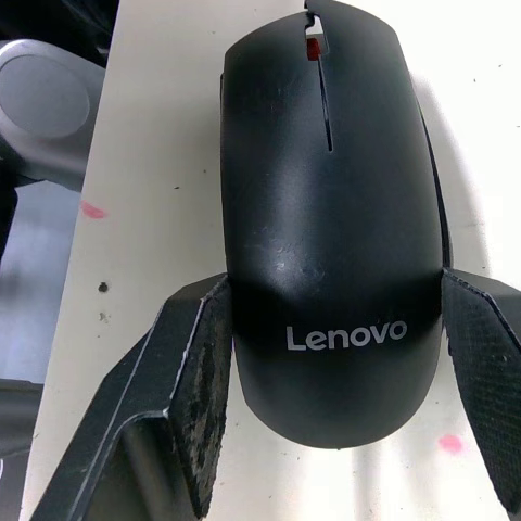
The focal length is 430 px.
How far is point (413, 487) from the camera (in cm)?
11.8
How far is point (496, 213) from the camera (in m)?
0.13
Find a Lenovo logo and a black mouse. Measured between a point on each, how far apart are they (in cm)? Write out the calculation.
Lenovo logo: at (317, 341), depth ≈ 8.8 cm
Black mouse: at (335, 238), depth ≈ 9.1 cm
Difference across the image ≈ 2.2 cm
Depth difference = 9.1 − 8.8 = 0.3 cm
Total distance = √(difference across the image² + depth difference²) = √(2.2² + 0.3²) = 2.2 cm
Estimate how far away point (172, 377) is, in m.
0.06
